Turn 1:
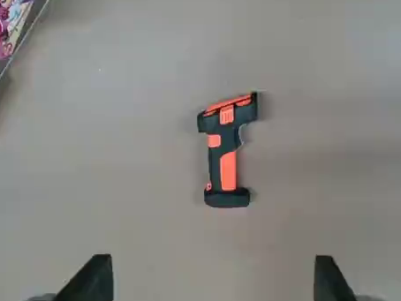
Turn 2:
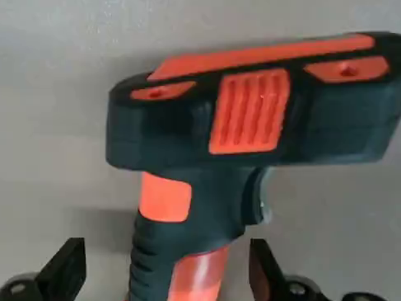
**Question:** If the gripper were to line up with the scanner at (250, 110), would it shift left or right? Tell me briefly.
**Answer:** right

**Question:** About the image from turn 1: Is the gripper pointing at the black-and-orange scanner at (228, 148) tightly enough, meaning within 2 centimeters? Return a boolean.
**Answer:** True

